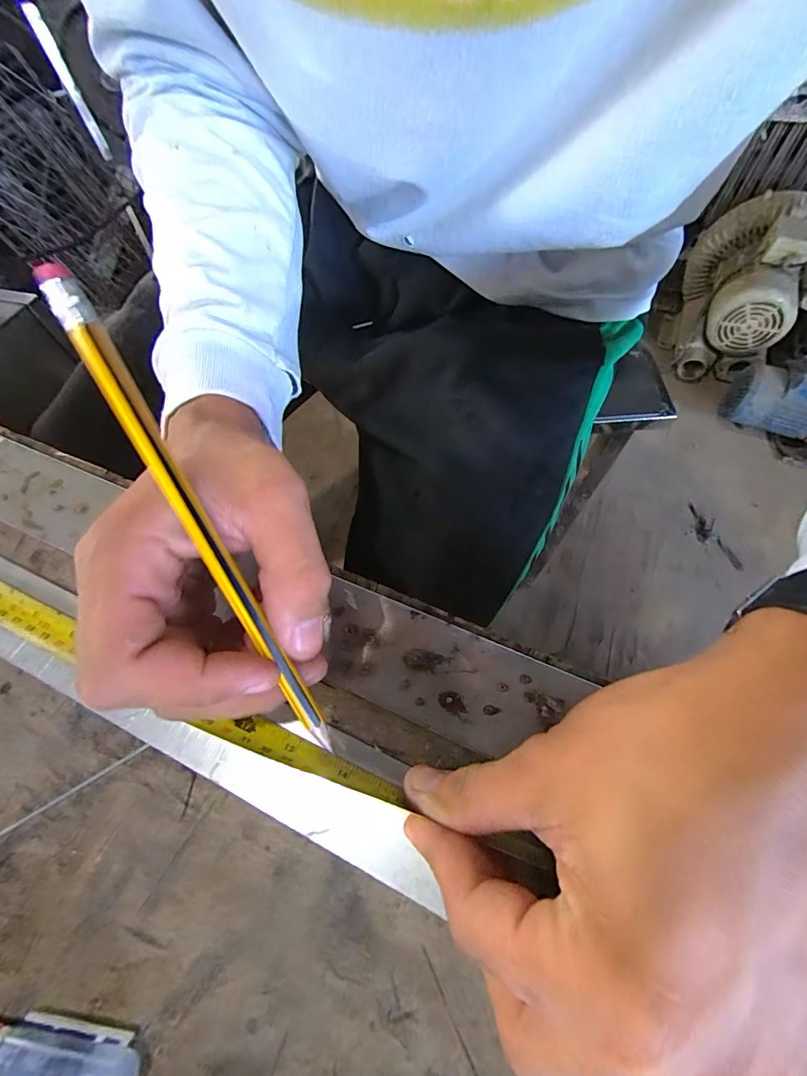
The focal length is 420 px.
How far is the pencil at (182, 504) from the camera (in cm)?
14.2
